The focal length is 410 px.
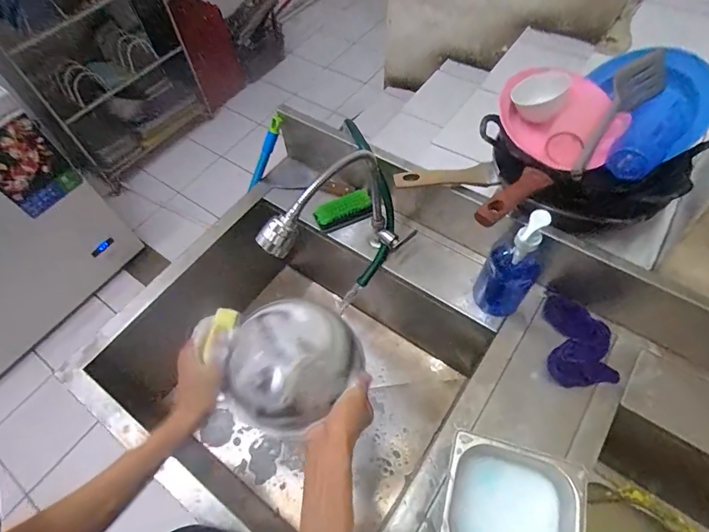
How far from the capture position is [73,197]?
5.237 ft

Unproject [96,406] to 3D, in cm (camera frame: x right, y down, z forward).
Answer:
(-46.6, 25.4, 73.5)

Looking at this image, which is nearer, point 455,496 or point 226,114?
point 455,496

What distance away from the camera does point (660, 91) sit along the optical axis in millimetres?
659

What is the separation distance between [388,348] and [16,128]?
4.745ft

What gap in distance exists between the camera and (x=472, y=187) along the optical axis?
0.741 meters

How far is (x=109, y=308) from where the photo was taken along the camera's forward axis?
1.887 metres

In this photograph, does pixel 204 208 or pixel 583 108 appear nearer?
pixel 583 108

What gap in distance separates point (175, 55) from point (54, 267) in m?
1.175

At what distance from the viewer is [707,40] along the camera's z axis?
113.2 centimetres

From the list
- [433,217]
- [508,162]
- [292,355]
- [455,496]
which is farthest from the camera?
[433,217]

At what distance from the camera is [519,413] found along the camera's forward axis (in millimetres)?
701

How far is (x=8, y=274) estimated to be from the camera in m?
1.641

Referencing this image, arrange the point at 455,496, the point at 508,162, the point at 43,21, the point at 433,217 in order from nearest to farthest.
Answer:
the point at 455,496
the point at 508,162
the point at 433,217
the point at 43,21

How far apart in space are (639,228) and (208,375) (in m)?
0.742

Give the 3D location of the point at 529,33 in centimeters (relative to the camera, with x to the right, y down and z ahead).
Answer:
(59.2, -78.4, 137.5)

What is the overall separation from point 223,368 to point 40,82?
2.250m

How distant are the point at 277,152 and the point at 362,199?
0.940ft

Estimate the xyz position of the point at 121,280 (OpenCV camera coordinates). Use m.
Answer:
(-1.076, 0.068, 1.873)

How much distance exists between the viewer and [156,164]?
225.4 cm

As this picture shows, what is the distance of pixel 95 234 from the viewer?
5.689 ft

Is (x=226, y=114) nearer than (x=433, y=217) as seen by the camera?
No

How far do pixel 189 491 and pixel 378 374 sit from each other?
507 millimetres
